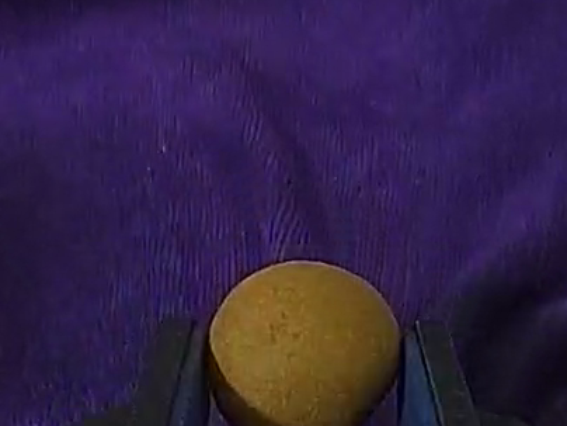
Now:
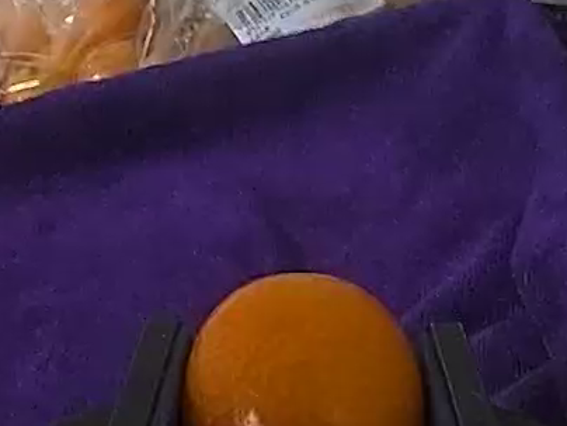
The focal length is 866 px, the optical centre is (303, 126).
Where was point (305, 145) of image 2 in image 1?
[306, 13]
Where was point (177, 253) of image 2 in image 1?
[139, 145]
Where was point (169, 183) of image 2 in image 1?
[124, 45]
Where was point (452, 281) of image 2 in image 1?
[522, 230]
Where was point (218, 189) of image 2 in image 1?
[190, 59]
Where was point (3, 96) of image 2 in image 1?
out of view
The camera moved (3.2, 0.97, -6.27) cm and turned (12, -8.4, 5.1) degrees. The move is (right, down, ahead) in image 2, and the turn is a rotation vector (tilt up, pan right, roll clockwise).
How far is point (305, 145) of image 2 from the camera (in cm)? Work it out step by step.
Same point in image 1: (306, 13)
Lens distortion: small
Without the rotation = (306, 13) rotated by (-12, 8.4, -5.1) degrees = (432, 189)
Disparity in x = 432 - 305 = 127 px
Pixels from centre = 432 - 303 = 129 px
Depth = (focal length · move right - pixels from centre · move ahead) / disparity = (866 · 3.2 - 129 · (-6.27)) / 127 = (2771.2 - (-808.83)) / 127 = 3580.03 / 127 = 28.2 cm
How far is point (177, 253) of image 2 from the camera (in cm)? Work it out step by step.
Same point in image 1: (139, 145)
Lens distortion: small
Without the rotation = (139, 145) rotated by (-12, 8.4, -5.1) degrees = (276, 337)
Disparity in x = 276 - 177 = 99 px
Pixels from centre = 276 - 303 = -27 px
Depth = (focal length · move right - pixels from centre · move ahead) / disparity = (866 · 3.2 - (-27) · (-6.27)) / 99 = (2771.2 - 169.29) / 99 = 2601.91 / 99 = 26.3 cm
